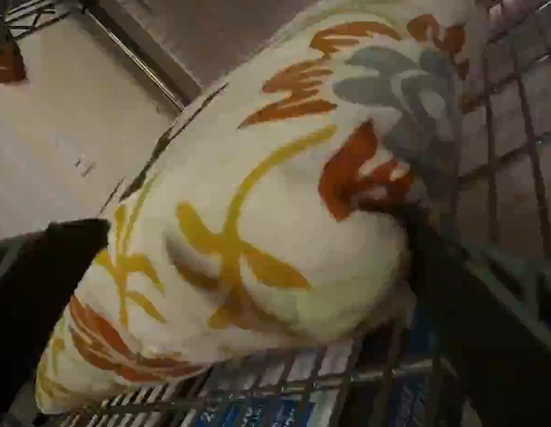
Out of point (x=90, y=133) and point (x=15, y=143), which is closer in?
A: point (x=90, y=133) B: point (x=15, y=143)
-> A
Tell me the distance from the viewpoint to point (x=535, y=387).
A: 2.5 cm B: 4.2 cm C: 7.2 cm D: 12.4 cm
-> C
I need to know if point (x=165, y=304) is closer than 9 cm to the camera.
A: No B: Yes
-> A
What is the Euclidean distance between point (x=165, y=304) and point (x=15, y=143)?
A: 59.5 cm B: 16.5 cm C: 112.7 cm D: 31.4 cm
-> C
Quick one: depth of point (x=455, y=323)?
A: 5.2 cm B: 9.4 cm C: 1.6 cm D: 2.9 cm
-> B
Say which is more distant from the camera: point (x=205, y=147) or point (x=124, y=262).
A: point (x=205, y=147) B: point (x=124, y=262)
-> B
What is the Euclidean distance between point (x=90, y=133) and point (x=124, y=262)?
A: 79.7 cm B: 50.6 cm
-> A
